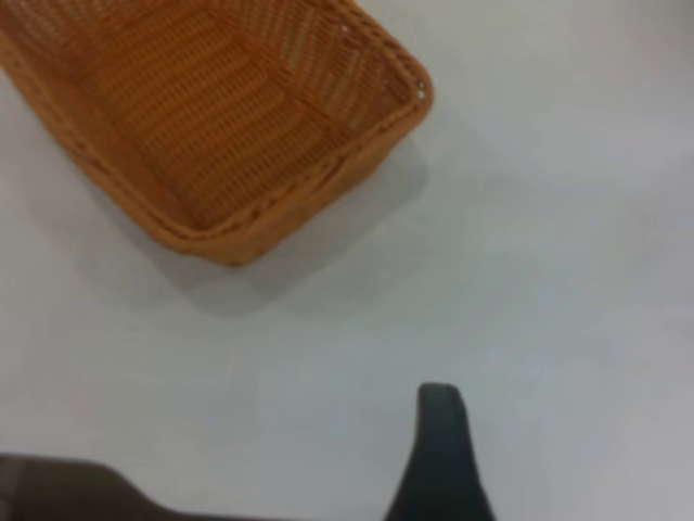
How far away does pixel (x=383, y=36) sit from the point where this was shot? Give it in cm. about 43.3cm
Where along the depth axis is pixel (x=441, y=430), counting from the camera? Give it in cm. about 10.5cm
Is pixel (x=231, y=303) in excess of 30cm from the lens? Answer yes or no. yes
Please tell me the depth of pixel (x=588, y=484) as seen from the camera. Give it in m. about 0.402m
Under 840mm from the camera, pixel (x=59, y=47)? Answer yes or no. yes
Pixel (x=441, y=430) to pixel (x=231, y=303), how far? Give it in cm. about 35.1cm
